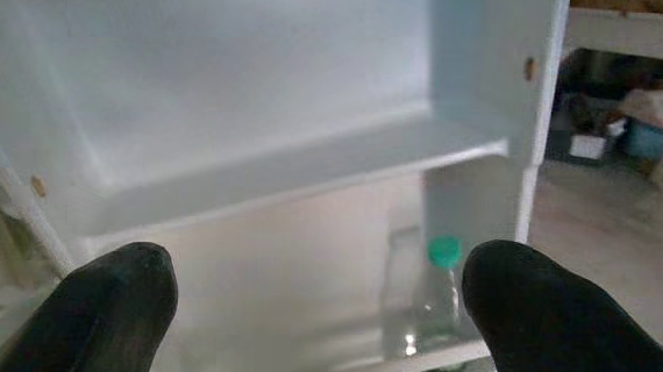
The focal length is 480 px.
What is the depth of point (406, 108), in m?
0.38
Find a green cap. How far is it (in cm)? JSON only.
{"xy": [444, 248], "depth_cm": 42.9}
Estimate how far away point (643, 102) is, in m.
1.17
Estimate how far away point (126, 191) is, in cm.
37.4
